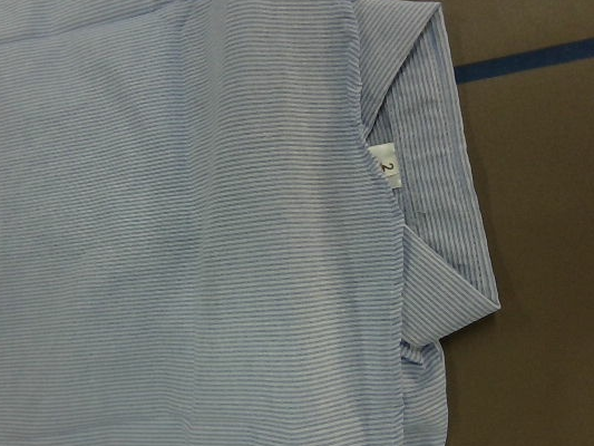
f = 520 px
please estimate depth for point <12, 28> I'd say 37.0 cm.
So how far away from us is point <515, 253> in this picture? Point <515, 253> sits about 26.5 cm away.
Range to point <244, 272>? Close to 28.2 cm.
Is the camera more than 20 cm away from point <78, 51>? Yes
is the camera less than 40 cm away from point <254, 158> Yes
